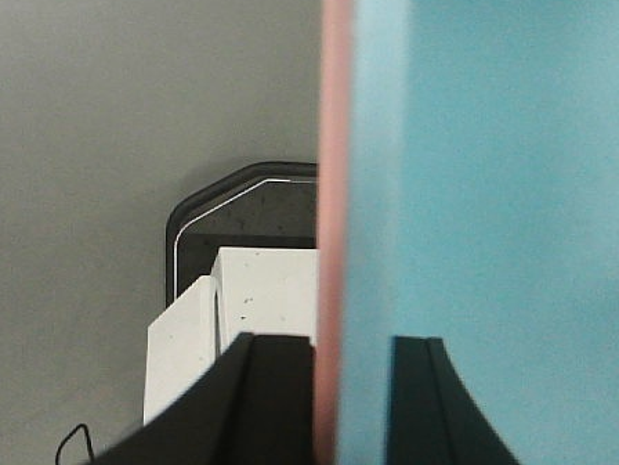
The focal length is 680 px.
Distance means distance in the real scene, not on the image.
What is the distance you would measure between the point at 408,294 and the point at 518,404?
0.041m

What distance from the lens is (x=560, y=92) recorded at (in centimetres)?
15.8

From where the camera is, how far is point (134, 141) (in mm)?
971

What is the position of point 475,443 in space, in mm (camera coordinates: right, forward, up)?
(21, 85, -27)

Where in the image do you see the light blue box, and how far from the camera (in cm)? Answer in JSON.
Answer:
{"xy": [565, 212], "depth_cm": 16.6}

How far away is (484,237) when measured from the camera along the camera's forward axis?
168 mm

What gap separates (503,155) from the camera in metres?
0.161

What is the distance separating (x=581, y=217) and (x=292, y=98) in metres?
1.039

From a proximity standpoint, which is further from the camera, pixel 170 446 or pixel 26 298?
pixel 26 298

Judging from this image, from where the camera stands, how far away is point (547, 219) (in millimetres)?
165

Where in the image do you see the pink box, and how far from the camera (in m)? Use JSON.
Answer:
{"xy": [337, 143], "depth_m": 0.084}

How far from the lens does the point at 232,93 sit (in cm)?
100.4

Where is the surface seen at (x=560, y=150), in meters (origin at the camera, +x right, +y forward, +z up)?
(0.060, 0.162, 0.020)

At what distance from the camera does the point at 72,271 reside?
3.215ft

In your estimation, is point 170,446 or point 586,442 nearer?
point 170,446

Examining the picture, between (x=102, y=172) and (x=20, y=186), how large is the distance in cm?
11.9

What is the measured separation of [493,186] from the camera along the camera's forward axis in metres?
0.163

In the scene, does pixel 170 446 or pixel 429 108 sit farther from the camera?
pixel 429 108

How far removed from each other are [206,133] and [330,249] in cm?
94.1
